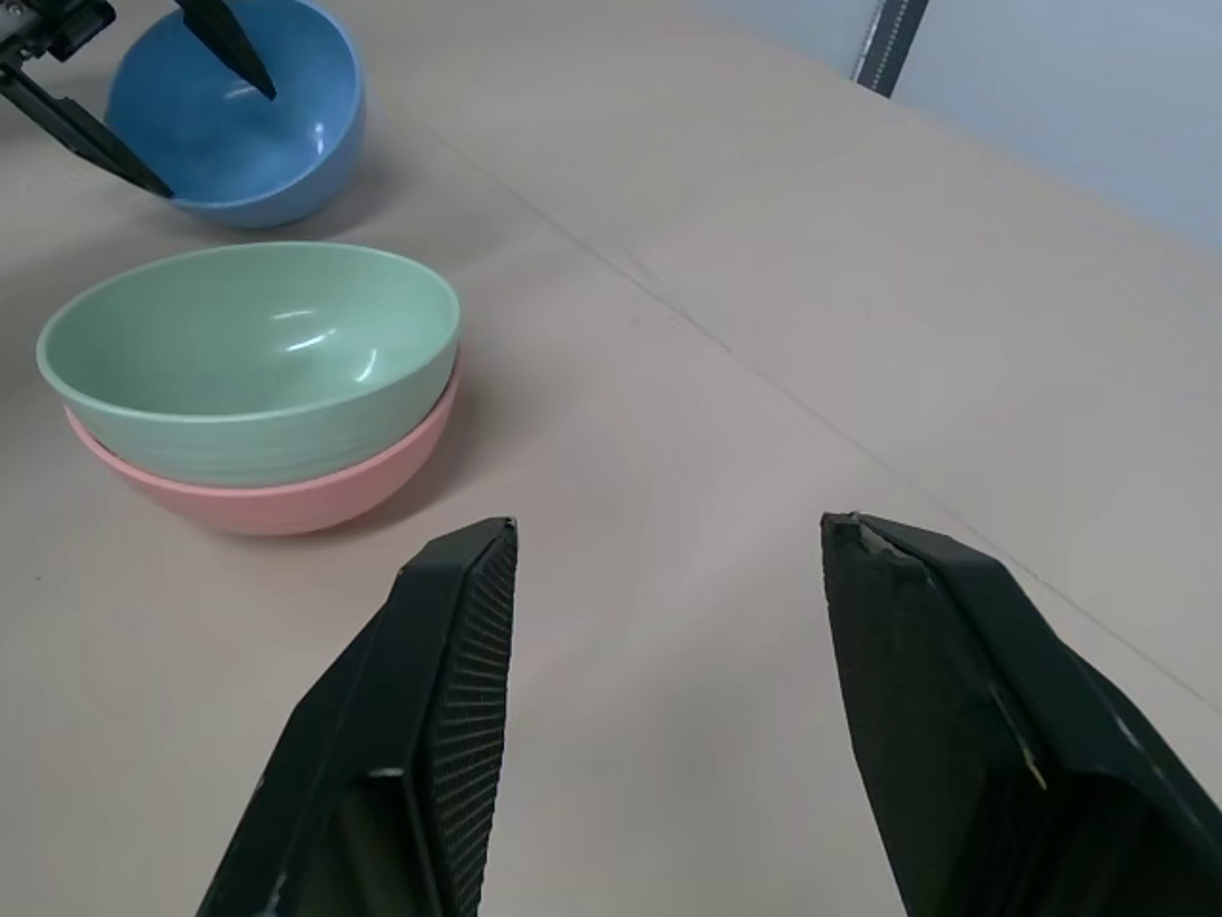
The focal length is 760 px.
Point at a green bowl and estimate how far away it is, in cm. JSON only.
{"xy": [270, 363], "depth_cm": 31.3}
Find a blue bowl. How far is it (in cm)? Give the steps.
Pixel: (243, 161)
Opposite edges: (107, 114), (363, 114)
Size in pixels = 363 - 107 = 256 px
Physical size ≈ 12.5 cm
Distance = focal length * physical size / size in pixels = 760 * 12.5 / 256 = 37.1 cm
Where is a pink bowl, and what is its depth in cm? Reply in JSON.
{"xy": [316, 505], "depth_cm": 24.5}
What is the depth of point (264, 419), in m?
0.216
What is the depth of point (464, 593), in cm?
7.3
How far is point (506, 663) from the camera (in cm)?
9.0
